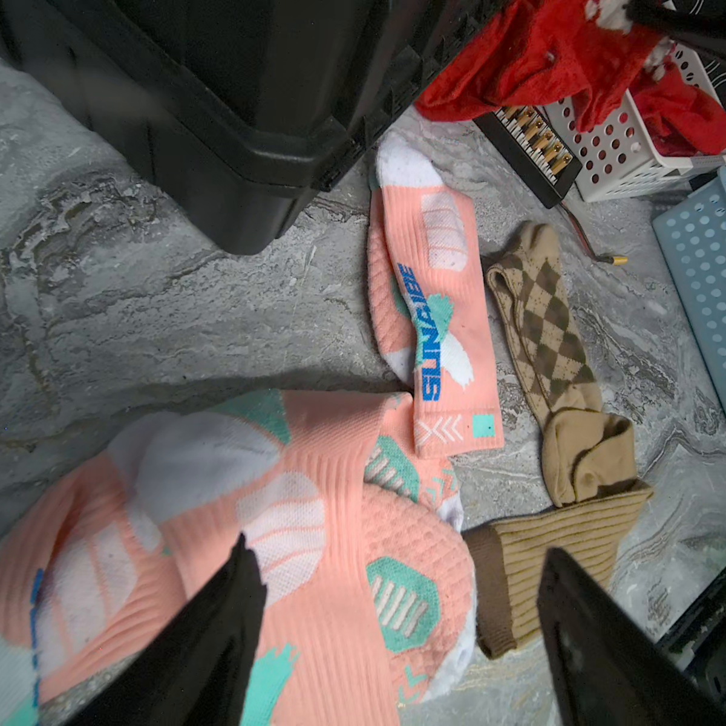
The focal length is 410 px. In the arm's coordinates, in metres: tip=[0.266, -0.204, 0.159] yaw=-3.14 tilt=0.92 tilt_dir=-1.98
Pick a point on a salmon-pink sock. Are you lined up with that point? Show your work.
Salmon-pink sock: at (430, 218)
Spot straight below the gripper: (285, 536)
Offset right in the image: about 0.085 m
Offset up in the image: about 0.198 m
Image right, in the arm's axes = (cos(yaw), sin(yaw)) = (cos(-3.14), sin(-3.14)) = (-1.000, -0.002)
Image up, in the arm's axes = (-sin(yaw), cos(yaw)) = (0.002, -1.000)
Move = offset right * image right + offset up * image up = 0.085 * (-1.000, -0.002) + 0.198 * (0.002, -1.000) = (-0.085, -0.198) m
New position = tip + move = (0.266, -0.204) + (-0.085, -0.198) = (0.181, -0.402) m
Length of the move = sqrt((-0.085)^2 + (-0.198)^2) = 0.215 m
Lined up (within 0.02 m)? 0.215 >= 0.02, so no
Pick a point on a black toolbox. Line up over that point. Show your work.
Black toolbox: at (240, 99)
Spot straight below the gripper: (285, 536)
Offset right in the image: about -0.050 m
Offset up in the image: about 0.138 m
Image right, in the arm's axes = (cos(yaw), sin(yaw)) = (cos(-3.14), sin(-3.14)) = (-1.000, -0.002)
Image up, in the arm's axes = (-sin(yaw), cos(yaw)) = (0.002, -1.000)
Move = offset right * image right + offset up * image up = -0.050 * (-1.000, -0.002) + 0.138 * (0.002, -1.000) = (0.050, -0.138) m
New position = tip + move = (0.266, -0.204) + (0.050, -0.138) = (0.316, -0.342) m
Length of the move = sqrt(0.050^2 + (-0.138)^2) = 0.147 m
Already lined up (within 0.02 m)? 0.147 >= 0.02, so no
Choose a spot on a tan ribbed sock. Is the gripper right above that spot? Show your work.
Tan ribbed sock: at (583, 527)
Spot straight below the gripper: (285, 536)
Offset right in the image: about 0.224 m
Offset up in the image: about -0.002 m
Image right, in the arm's axes = (cos(yaw), sin(yaw)) = (cos(-3.14), sin(-3.14)) = (-1.000, -0.002)
Image up, in the arm's axes = (-sin(yaw), cos(yaw)) = (0.002, -1.000)
Move = offset right * image right + offset up * image up = 0.224 * (-1.000, -0.002) + (-0.002) * (0.002, -1.000) = (-0.224, 0.002) m
New position = tip + move = (0.266, -0.204) + (-0.224, 0.002) = (0.042, -0.202) m
Length of the move = sqrt((-0.224)^2 + 0.002^2) = 0.224 m
Lined up (within 0.02 m)? 0.224 >= 0.02, so no
